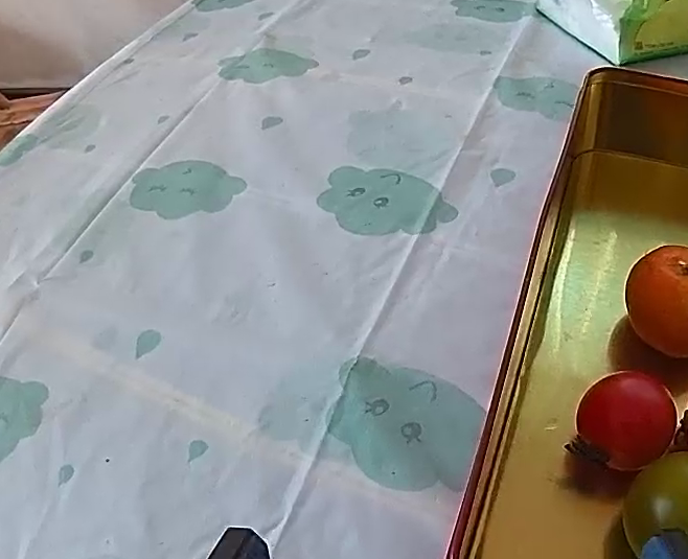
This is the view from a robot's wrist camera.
The spot at pixel (325,497) is at a depth of 0.199 metres.
The spot at pixel (541,110) sits 0.324 metres from the camera.
The distance separating the spot at pixel (325,497) and the spot at pixel (42,18) is roughly 1.656 metres.
The camera's distance to the spot at pixel (271,482) comes out to 0.206 metres.
Of the spot at pixel (110,93) and the spot at pixel (86,555), the one farther from the camera is the spot at pixel (110,93).
